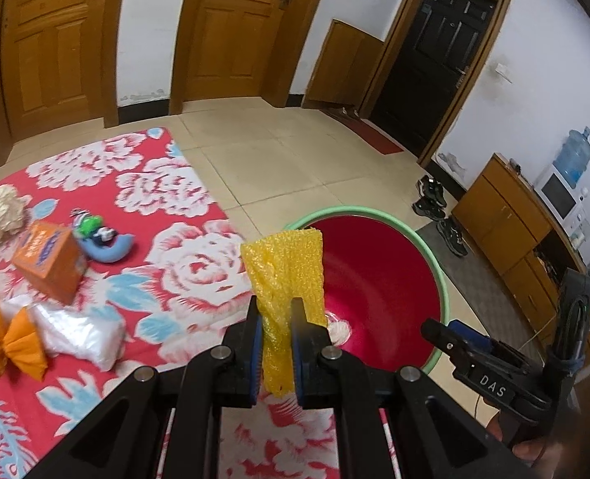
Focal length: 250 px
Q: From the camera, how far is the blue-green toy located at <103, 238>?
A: 0.169m
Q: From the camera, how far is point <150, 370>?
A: 0.062m
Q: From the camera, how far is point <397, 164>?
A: 1.878m
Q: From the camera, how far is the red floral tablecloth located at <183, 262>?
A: 0.194m
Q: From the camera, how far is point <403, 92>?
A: 2.054m
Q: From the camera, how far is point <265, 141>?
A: 1.466m
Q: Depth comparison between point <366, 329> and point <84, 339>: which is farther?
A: point <366, 329>
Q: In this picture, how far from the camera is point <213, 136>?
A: 1.353m
